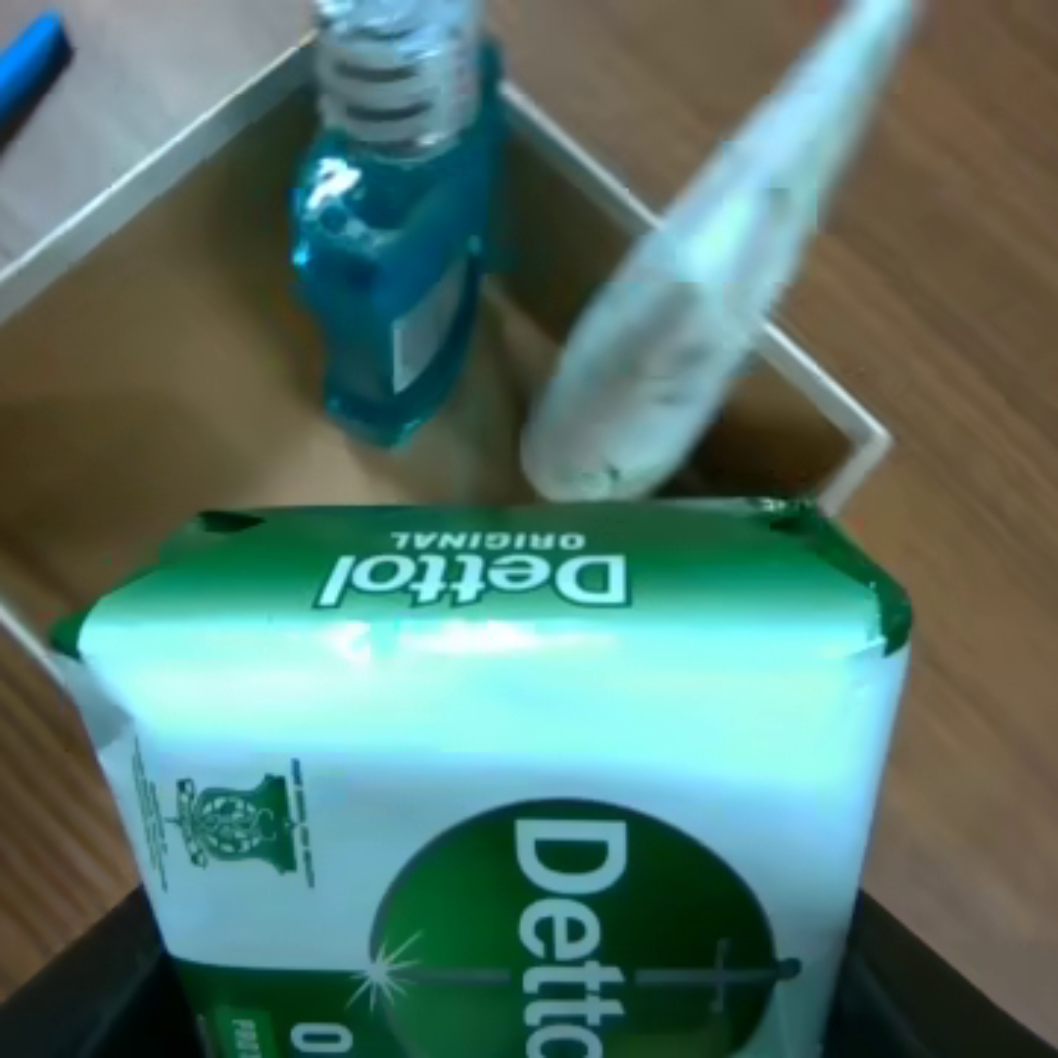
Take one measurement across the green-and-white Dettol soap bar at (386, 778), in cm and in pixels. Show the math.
Real span ≈ 5.0 cm
Opposite edges: (110, 778), (877, 778)
Apparent span = 877 − 110 = 767 px
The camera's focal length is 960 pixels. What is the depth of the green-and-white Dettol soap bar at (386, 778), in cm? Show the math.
Distance from the camera = focal length × real span / apparent span = 960 × 5.0 / 767 = 6.3 cm
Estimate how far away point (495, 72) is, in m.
0.227
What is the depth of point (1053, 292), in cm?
38.2
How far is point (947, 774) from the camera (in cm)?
33.5
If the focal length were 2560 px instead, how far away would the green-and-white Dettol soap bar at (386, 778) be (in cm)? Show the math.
Distance from the camera = focal length × real span / apparent span = 2560 × 5.0 / 767 = 16.7 cm
